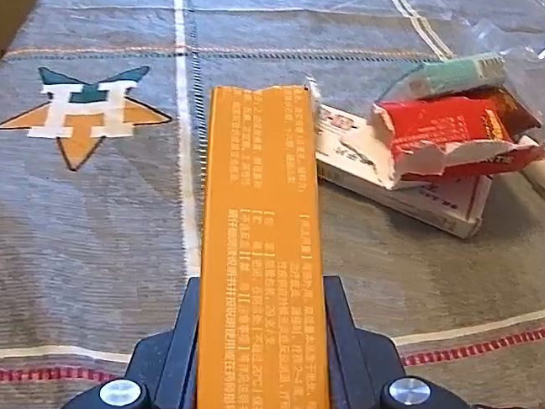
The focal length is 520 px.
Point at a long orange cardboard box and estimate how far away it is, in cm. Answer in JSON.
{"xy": [263, 296], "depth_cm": 9.3}
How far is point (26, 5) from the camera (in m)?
1.545
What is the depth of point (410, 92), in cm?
27.6
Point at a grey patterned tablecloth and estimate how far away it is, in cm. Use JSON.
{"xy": [67, 237], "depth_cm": 22.0}
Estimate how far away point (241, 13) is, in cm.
42.1
